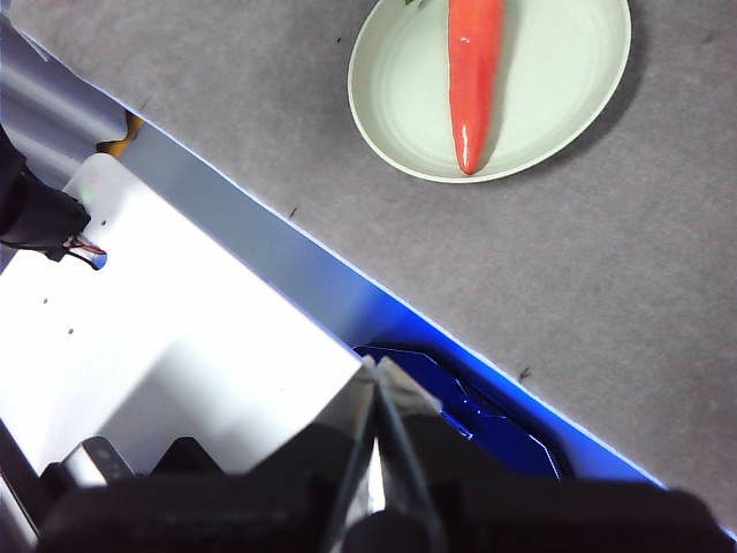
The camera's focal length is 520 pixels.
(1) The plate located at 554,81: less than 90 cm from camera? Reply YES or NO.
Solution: YES.
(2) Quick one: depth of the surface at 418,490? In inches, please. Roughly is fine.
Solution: 3
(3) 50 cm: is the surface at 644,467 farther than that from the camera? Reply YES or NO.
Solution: NO.
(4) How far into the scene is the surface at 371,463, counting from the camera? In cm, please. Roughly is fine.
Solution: 12
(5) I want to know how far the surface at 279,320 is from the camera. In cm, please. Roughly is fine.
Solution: 40
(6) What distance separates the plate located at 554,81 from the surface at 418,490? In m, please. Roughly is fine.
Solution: 0.35
